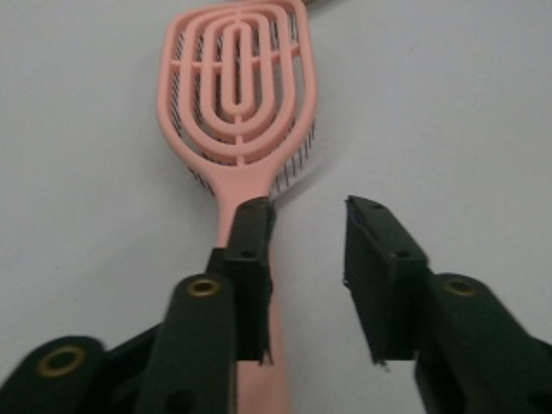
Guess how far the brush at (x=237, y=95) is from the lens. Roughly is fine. approx. 0.17 m
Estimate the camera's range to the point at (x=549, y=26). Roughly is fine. approx. 0.24 m
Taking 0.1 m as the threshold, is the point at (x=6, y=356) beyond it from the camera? yep
